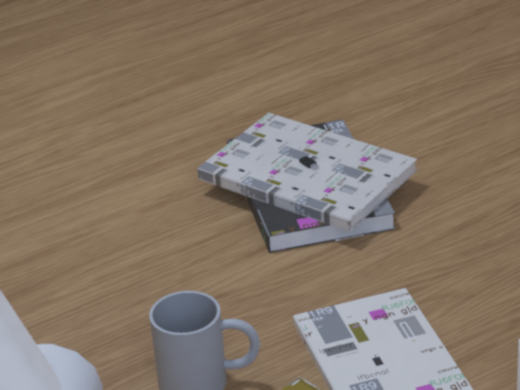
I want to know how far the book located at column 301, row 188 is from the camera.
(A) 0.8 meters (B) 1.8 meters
(B)

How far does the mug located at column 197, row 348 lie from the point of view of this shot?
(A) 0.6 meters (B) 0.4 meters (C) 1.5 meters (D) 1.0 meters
(C)

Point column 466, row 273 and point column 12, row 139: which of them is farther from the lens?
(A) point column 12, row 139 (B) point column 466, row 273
(A)

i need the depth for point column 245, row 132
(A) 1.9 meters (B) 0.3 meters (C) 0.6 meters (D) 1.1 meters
(A)

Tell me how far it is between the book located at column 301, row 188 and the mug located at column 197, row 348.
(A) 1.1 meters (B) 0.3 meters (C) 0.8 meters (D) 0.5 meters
(B)

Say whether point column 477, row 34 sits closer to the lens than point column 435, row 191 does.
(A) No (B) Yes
(A)

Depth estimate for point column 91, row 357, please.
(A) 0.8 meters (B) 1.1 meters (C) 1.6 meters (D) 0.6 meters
(C)

